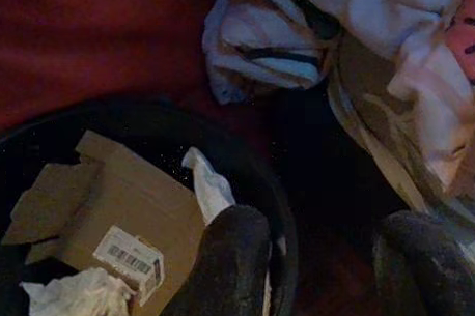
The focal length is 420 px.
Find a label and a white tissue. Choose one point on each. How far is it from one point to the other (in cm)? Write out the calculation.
Label: at (135, 259), depth ~ 42.0 cm
White tissue: at (65, 306), depth ~ 40.4 cm
Gap across the image ~ 7.5 cm
Depth gap = 42.0 - 40.4 = 1.6 cm
Distance = sqrt(gap across the image**2 + depth gap**2) = sqrt(7.5**2 + 1.6**2) = 7.7 cm
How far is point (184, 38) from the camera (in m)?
0.364
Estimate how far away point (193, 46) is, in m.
0.380
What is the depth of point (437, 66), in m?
0.236
